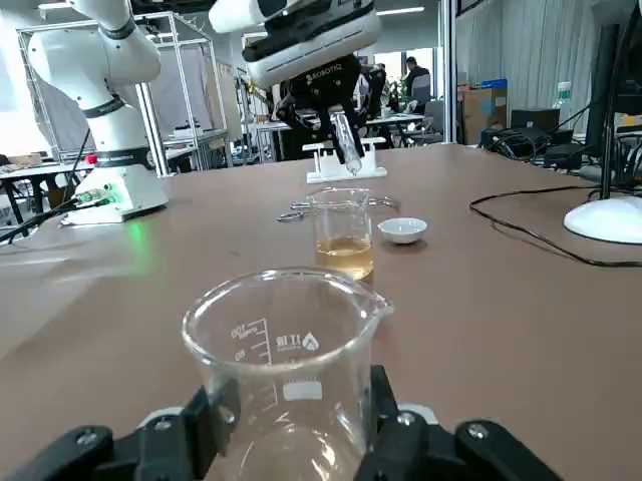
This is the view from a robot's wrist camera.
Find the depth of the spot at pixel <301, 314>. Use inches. The depth of the spot at pixel <301, 314> is 6.4 inches.
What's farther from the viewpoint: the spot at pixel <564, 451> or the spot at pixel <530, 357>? In terms of distance to the camera, between the spot at pixel <564, 451> and the spot at pixel <530, 357> the larger belongs to the spot at pixel <530, 357>.
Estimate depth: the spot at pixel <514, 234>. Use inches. The distance from the camera to the spot at pixel <514, 234> is 21.5 inches.
